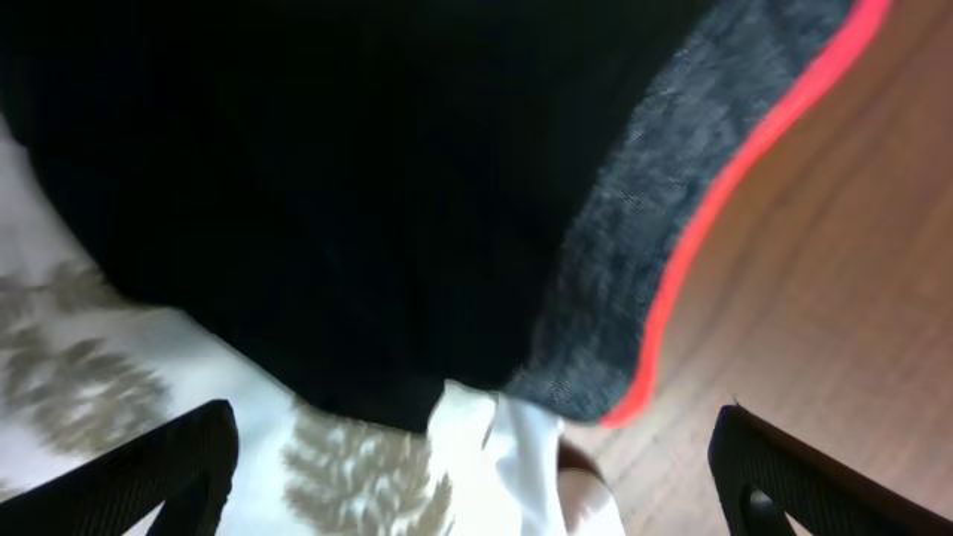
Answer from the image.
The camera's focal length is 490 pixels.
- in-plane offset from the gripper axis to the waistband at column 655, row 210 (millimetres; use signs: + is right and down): 52, -28
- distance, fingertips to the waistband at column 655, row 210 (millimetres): 85
